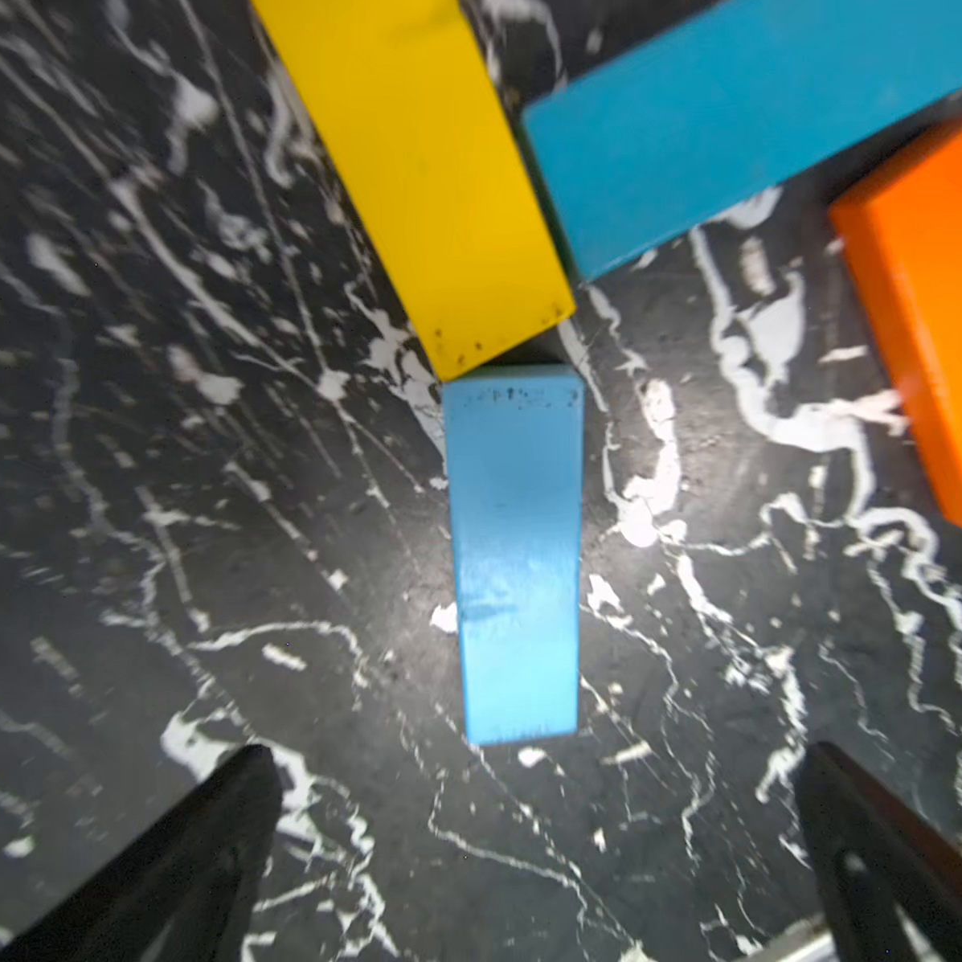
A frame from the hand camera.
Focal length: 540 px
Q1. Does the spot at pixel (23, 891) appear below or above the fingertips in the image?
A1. below

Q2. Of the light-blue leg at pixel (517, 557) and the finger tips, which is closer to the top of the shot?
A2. the light-blue leg at pixel (517, 557)

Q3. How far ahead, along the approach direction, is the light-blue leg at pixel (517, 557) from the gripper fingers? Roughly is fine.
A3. 4 cm

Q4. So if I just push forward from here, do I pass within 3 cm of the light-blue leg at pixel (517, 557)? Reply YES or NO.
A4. YES

